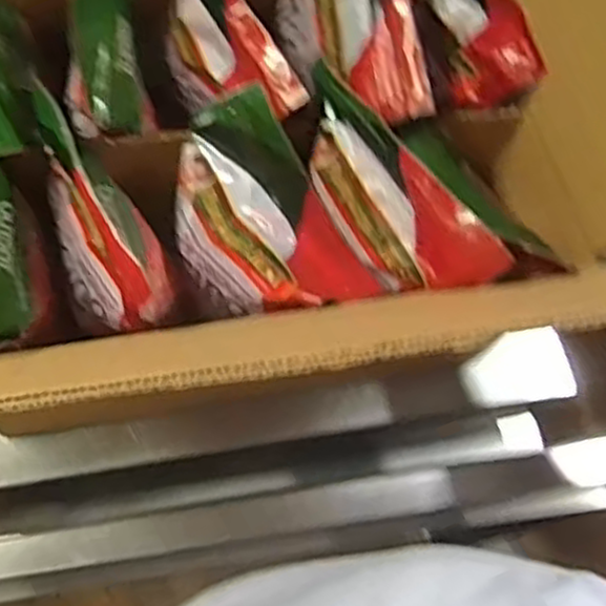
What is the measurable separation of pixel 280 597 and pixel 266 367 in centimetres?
12.5

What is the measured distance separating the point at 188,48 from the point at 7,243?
0.180m

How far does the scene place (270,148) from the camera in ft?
1.608

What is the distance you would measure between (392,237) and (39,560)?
13.03 inches

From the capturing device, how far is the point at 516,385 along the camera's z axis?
69.1cm

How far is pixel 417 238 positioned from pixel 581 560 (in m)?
0.398

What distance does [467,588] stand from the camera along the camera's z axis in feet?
1.007

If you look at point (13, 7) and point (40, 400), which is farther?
point (13, 7)

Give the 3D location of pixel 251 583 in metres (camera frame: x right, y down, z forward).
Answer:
(-0.030, 0.154, 0.453)

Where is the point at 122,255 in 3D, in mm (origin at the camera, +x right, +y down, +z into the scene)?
(-95, -25, 408)

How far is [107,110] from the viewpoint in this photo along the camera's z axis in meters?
0.482

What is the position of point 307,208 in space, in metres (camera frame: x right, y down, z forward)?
(0.002, -0.061, 0.508)

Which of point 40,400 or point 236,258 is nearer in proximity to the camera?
point 40,400

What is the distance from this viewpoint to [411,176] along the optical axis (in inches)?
17.78

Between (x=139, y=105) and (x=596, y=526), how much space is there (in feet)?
1.689

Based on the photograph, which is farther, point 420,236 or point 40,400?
point 420,236

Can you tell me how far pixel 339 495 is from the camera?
62.0 cm

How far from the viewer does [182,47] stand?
0.525m

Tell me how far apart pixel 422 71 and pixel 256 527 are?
0.353 metres

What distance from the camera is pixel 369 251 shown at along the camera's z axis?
1.618 ft

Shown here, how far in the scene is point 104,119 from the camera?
0.481 m

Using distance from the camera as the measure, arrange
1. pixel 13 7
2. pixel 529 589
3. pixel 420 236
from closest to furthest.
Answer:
pixel 529 589, pixel 420 236, pixel 13 7

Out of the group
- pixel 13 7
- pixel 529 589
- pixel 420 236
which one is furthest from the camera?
pixel 13 7
